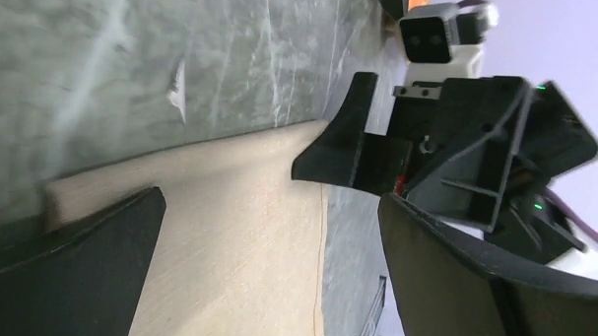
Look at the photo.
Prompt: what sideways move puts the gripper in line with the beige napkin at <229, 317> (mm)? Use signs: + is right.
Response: -24

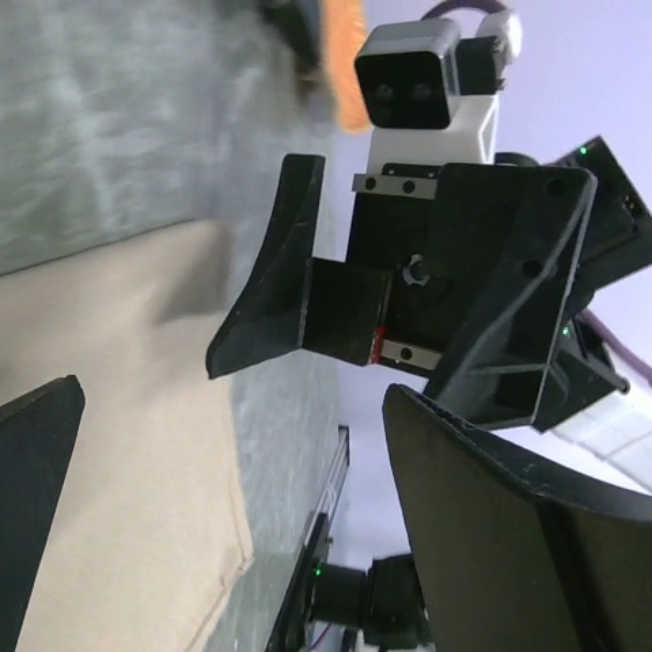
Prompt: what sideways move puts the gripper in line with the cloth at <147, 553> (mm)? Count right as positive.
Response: -46

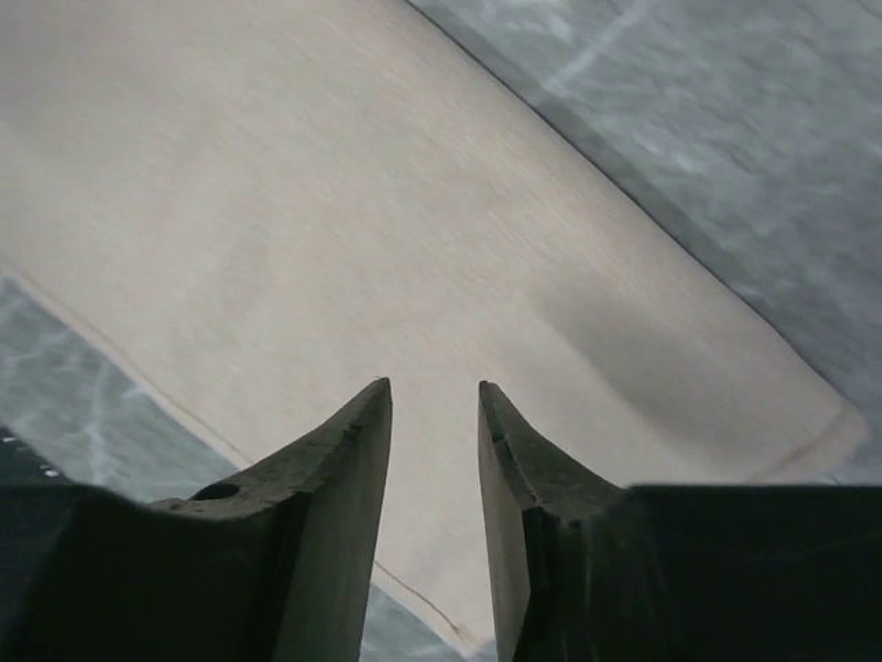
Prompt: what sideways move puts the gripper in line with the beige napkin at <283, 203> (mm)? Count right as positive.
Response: -67

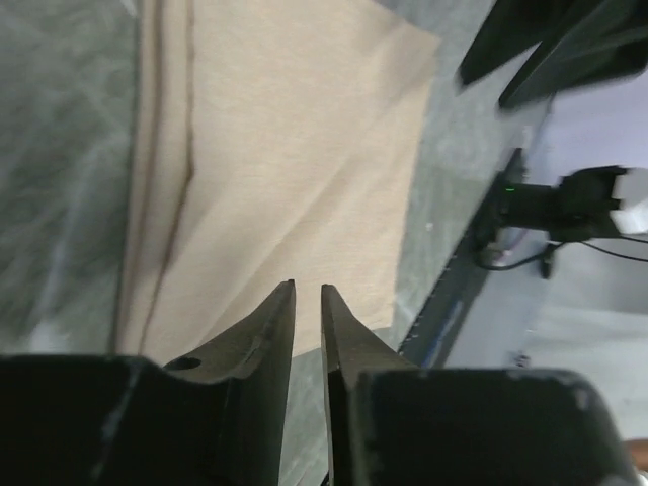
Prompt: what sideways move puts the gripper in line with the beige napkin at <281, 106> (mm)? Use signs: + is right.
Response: -20

